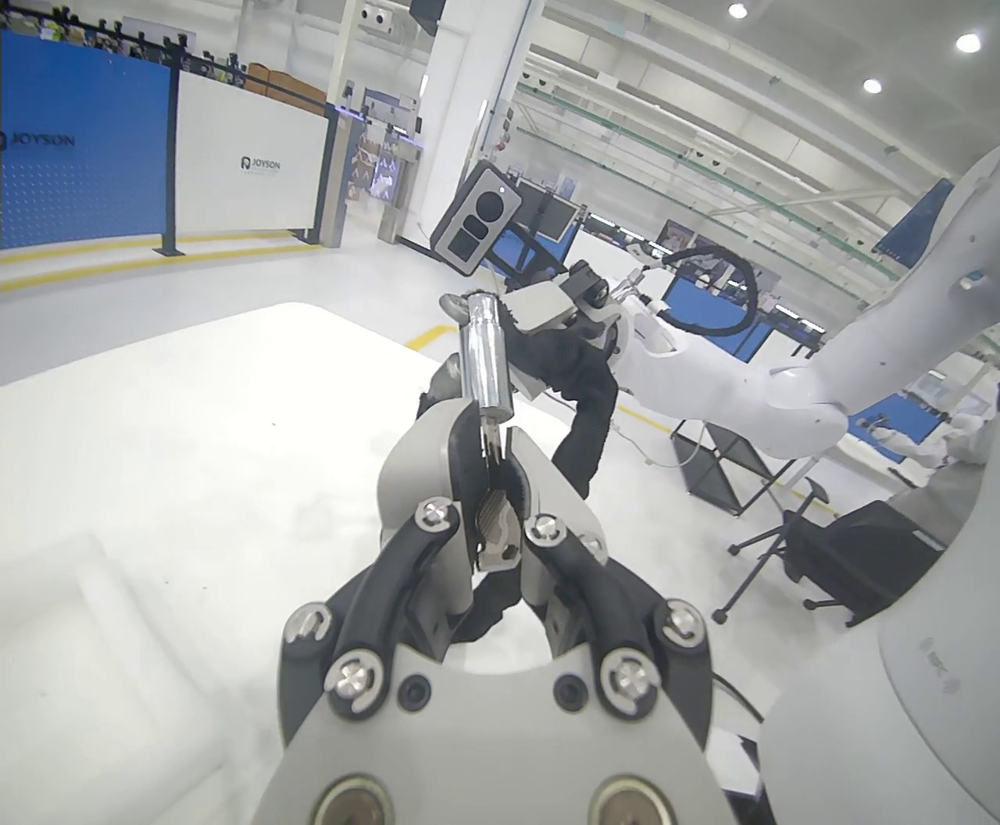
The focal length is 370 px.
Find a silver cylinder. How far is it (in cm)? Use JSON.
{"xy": [480, 339], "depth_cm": 14.0}
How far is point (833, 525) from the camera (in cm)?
135.9
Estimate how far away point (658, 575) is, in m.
1.699
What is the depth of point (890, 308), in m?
0.337
